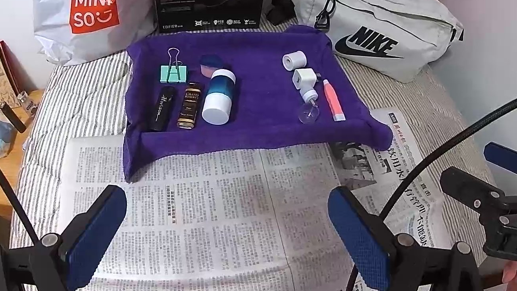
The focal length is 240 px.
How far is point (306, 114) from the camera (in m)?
0.35
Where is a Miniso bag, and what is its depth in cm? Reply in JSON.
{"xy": [85, 0], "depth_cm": 30.4}
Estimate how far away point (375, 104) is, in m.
0.38
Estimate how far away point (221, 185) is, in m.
0.28
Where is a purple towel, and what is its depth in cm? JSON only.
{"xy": [263, 96], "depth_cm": 36.7}
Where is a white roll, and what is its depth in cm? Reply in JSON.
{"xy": [294, 60], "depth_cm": 38.9}
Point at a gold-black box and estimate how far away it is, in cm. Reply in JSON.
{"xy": [189, 104], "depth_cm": 33.8}
